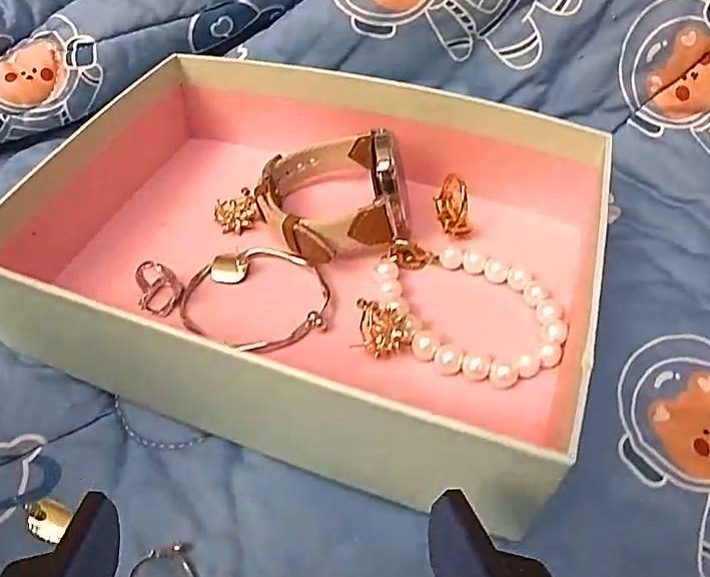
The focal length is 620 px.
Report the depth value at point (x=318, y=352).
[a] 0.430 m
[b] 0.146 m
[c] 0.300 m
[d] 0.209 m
[d]
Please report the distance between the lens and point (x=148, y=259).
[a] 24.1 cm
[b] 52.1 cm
[a]
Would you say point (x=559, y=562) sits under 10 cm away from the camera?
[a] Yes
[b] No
[b]
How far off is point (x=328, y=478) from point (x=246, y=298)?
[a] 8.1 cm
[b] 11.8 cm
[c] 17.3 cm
[a]
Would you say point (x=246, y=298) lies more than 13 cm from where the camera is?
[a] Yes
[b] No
[a]
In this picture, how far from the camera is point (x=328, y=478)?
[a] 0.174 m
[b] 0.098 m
[a]
